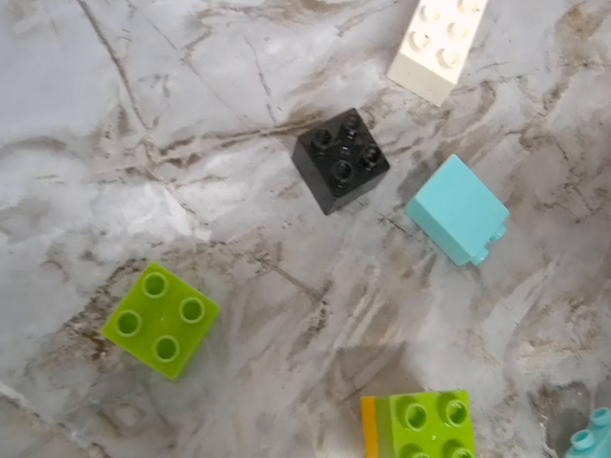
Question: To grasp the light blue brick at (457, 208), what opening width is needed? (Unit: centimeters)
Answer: about 4.0 cm

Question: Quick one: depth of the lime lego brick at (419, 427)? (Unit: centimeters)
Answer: about 17.1 cm

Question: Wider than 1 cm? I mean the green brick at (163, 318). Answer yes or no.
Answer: yes

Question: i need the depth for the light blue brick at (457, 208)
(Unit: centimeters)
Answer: about 22.3 cm

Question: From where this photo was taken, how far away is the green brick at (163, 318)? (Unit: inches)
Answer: about 7.0 in

